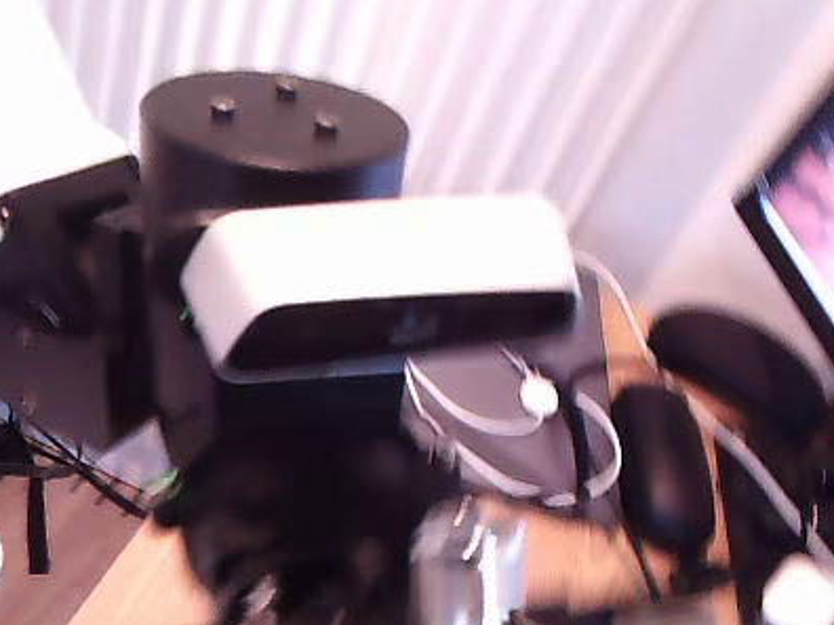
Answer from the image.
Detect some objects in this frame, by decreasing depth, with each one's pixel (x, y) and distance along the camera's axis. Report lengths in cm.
1. white cable: [527, 426], 74.4 cm
2. black computer mouse: [666, 491], 68.6 cm

